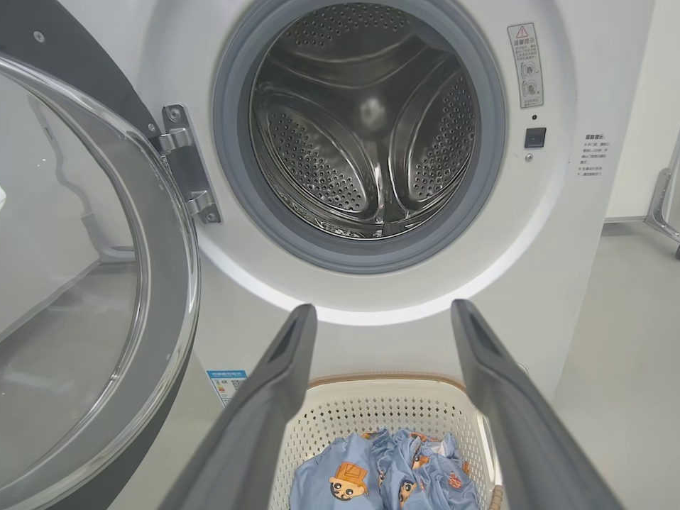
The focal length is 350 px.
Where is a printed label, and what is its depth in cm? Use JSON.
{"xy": [522, 33], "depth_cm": 34.0}
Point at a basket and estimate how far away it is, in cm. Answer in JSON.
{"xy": [421, 404], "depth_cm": 54.8}
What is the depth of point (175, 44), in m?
0.361
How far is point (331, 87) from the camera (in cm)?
40.5
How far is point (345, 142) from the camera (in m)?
0.441
